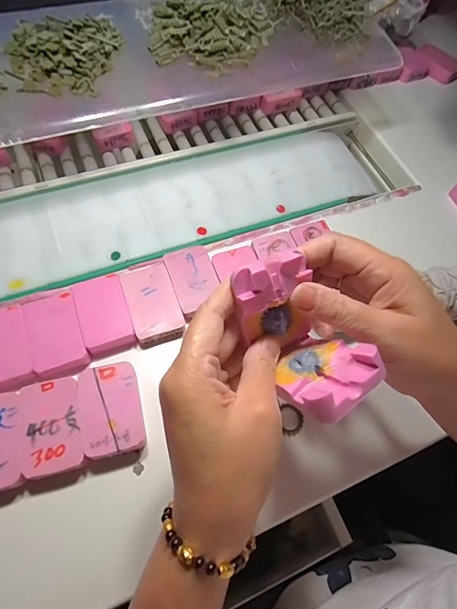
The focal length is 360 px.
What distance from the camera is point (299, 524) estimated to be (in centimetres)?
37.5

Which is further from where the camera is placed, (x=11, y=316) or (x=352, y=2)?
(x=352, y=2)

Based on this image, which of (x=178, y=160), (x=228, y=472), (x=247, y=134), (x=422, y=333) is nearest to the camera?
(x=228, y=472)

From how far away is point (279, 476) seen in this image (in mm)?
298

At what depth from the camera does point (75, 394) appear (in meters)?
0.29

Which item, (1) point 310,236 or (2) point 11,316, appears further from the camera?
(1) point 310,236

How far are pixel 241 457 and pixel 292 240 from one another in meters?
0.26

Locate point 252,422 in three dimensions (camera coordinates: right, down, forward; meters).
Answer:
(0.011, 0.057, 0.176)

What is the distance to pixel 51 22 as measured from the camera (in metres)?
0.36

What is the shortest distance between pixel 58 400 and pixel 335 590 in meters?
0.27

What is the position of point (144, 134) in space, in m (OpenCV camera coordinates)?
(-0.105, -0.211, 0.452)

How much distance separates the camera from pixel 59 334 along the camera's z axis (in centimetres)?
32.0

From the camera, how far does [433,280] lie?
0.34 metres

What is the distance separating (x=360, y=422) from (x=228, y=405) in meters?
0.19

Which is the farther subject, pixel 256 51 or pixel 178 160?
pixel 178 160

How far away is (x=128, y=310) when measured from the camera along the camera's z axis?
33.6 centimetres

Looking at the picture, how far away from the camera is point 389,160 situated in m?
0.49

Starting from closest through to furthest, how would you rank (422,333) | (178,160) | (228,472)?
(228,472) < (422,333) < (178,160)

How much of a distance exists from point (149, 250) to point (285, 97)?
0.29 m

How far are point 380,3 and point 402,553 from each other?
66.4cm

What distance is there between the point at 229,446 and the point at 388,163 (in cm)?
45.8

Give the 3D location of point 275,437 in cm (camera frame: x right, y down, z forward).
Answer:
(2.3, 6.5, 17.8)

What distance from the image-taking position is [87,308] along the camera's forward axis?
33.3 centimetres
